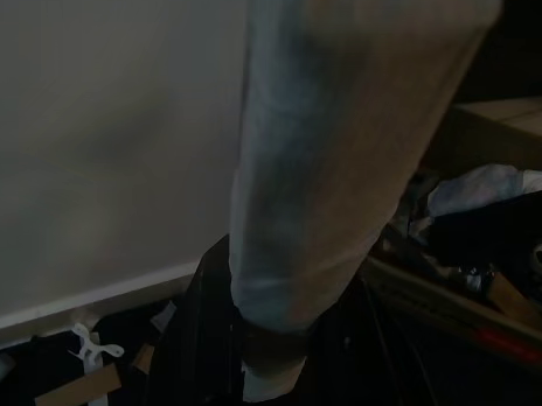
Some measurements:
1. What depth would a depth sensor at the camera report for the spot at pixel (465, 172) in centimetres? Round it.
71 cm.
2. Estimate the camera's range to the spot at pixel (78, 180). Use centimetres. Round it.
40 cm.
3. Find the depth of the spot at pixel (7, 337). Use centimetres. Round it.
62 cm.
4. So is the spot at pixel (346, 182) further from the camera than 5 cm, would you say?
Yes.
